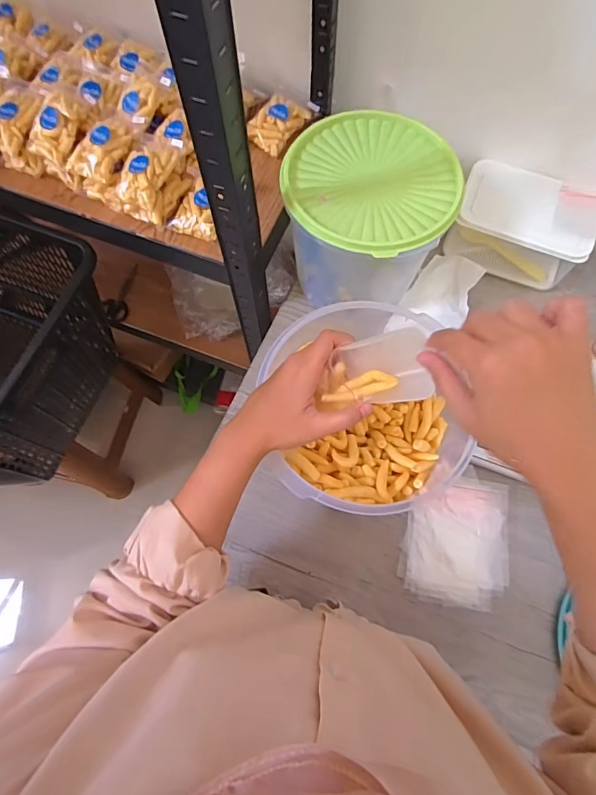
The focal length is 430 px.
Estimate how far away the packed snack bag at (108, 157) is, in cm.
57.6
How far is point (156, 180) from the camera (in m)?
0.540
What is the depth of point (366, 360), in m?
0.333
